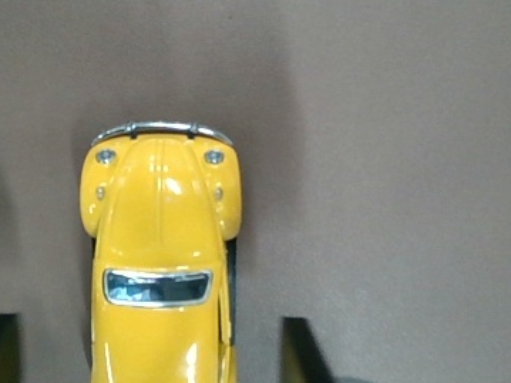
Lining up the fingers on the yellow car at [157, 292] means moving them 0.1 inches right and 0.8 inches up.
